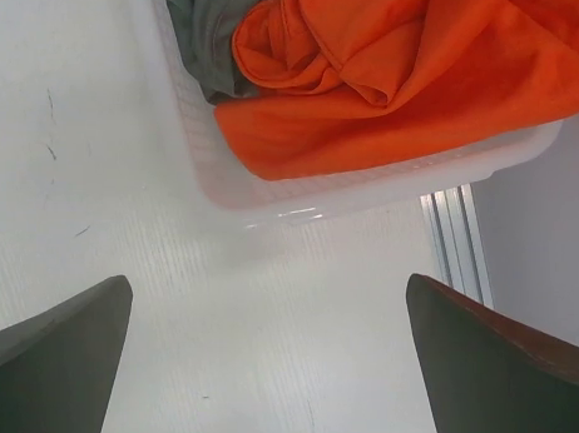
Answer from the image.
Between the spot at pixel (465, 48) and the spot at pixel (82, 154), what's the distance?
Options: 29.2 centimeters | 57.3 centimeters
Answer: 29.2 centimeters
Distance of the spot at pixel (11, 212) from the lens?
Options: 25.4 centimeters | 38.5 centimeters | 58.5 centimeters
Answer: 38.5 centimeters
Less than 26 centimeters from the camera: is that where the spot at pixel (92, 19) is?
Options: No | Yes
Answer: No
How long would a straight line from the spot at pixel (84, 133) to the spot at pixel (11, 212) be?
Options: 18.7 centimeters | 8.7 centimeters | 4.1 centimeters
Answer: 8.7 centimeters
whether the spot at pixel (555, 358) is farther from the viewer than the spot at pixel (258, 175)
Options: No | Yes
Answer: No
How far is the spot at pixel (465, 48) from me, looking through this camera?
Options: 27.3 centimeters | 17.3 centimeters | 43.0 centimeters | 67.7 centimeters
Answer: 27.3 centimeters
